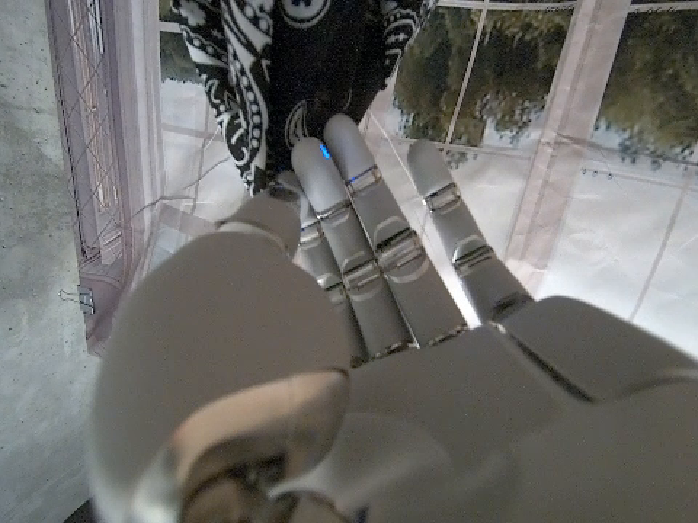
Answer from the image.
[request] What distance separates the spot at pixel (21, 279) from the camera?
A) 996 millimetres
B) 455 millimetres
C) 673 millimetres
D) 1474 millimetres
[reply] C) 673 millimetres
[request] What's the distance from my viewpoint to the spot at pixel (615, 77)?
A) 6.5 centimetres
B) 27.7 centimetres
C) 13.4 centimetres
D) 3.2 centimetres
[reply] B) 27.7 centimetres
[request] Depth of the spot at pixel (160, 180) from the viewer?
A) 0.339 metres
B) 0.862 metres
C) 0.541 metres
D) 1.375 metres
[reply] C) 0.541 metres
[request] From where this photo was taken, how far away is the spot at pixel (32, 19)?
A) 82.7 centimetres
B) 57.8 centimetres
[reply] B) 57.8 centimetres
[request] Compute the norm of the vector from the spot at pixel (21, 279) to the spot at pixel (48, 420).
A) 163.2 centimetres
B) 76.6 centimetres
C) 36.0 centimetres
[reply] C) 36.0 centimetres
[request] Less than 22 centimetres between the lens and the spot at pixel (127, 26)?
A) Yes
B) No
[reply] B) No
